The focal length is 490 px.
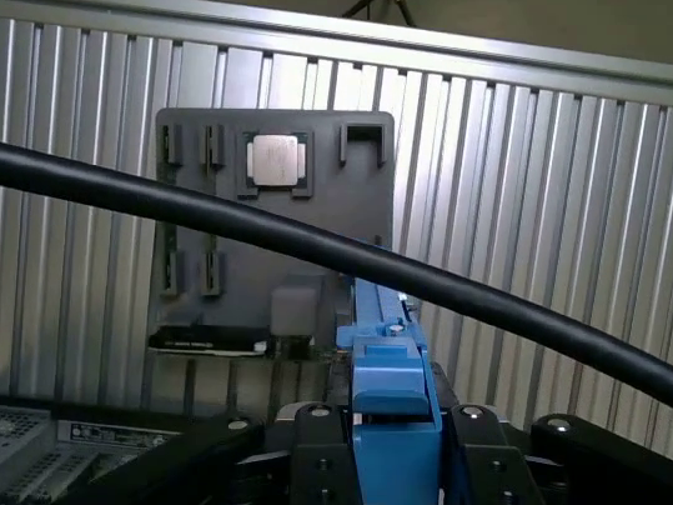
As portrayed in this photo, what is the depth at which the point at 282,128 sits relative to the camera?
0.42 m

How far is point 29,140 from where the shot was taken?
17.16 inches

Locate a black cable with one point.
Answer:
(548, 328)

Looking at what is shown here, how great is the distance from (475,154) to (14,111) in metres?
0.41

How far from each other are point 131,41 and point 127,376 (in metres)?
0.30

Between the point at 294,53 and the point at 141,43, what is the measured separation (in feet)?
0.43

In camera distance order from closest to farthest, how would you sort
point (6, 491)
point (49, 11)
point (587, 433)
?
1. point (587, 433)
2. point (6, 491)
3. point (49, 11)

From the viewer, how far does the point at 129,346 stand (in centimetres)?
44.9

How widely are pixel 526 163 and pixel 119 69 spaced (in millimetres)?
371

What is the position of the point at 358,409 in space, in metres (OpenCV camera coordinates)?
(0.005, 0.036, 0.113)

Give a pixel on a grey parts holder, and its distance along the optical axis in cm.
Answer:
[335, 194], 43.0 cm

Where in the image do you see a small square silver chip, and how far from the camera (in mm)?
(276,159), 417 mm

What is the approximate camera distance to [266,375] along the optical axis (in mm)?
452

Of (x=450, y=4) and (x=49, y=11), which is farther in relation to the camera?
(x=450, y=4)

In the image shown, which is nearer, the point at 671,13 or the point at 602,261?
the point at 602,261

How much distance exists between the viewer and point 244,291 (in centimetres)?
43.5

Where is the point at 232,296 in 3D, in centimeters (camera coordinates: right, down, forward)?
(-9.1, 3.9, 43.4)

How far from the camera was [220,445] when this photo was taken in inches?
3.79

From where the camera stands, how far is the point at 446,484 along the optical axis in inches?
4.42

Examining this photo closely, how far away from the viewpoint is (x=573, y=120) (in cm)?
44.4
